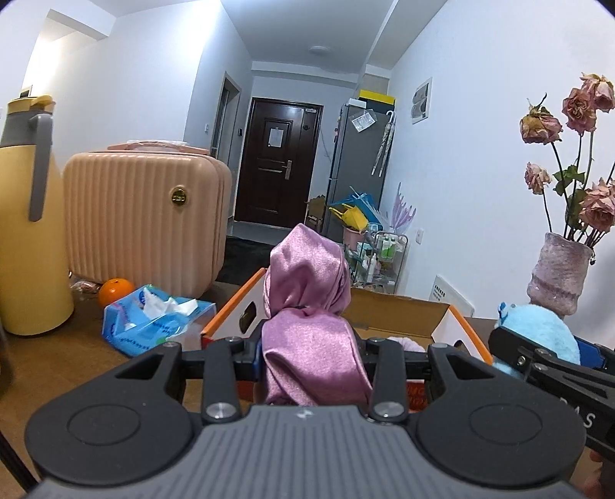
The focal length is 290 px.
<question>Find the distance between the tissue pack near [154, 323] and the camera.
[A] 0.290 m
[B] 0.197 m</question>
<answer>A</answer>
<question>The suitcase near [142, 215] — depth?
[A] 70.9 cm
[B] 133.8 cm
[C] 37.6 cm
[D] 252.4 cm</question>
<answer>C</answer>
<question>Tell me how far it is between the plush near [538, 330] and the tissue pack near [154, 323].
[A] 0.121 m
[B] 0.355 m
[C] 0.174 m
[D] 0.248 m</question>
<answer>B</answer>
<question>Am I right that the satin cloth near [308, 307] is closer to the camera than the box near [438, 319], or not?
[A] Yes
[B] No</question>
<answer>A</answer>
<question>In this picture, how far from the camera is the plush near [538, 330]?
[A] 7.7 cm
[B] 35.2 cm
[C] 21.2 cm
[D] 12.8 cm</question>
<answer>D</answer>
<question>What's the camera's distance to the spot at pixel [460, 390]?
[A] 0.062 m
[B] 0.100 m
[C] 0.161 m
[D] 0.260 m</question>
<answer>A</answer>
